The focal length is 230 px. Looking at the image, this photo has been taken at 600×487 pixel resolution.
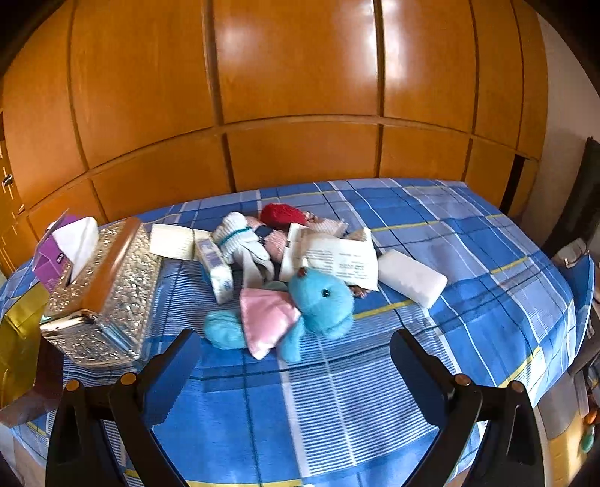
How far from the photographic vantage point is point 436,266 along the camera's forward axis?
11.77 inches

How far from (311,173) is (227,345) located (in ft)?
1.52

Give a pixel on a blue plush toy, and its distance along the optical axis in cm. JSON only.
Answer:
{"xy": [321, 299], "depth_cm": 20.3}

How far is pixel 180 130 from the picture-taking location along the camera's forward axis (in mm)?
404

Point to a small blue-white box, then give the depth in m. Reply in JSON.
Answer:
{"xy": [215, 268], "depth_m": 0.241}

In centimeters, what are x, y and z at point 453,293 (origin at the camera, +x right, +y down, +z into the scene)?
(21.3, 4.3, 25.7)

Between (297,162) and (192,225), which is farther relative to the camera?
(297,162)

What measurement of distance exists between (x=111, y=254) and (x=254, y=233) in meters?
0.18

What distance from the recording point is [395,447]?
0.436 ft

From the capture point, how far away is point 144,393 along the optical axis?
0.06 m

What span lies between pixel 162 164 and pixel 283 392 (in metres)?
0.52

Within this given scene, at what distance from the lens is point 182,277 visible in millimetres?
300

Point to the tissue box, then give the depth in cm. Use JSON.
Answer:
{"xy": [101, 295], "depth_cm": 14.7}

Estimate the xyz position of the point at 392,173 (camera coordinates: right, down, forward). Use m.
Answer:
(0.275, -0.251, 0.580)

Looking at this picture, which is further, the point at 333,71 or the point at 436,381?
the point at 333,71

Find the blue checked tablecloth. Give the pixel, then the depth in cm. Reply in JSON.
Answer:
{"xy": [337, 393], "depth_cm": 17.9}

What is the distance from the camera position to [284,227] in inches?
12.40

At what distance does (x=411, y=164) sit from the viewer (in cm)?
56.9

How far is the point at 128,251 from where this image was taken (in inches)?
7.98

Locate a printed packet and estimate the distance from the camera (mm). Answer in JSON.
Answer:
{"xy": [337, 258], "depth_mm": 265}

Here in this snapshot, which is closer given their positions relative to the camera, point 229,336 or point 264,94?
point 229,336

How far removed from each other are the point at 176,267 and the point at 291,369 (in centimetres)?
22.8

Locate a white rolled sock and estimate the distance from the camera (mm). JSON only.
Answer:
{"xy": [240, 239], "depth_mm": 282}
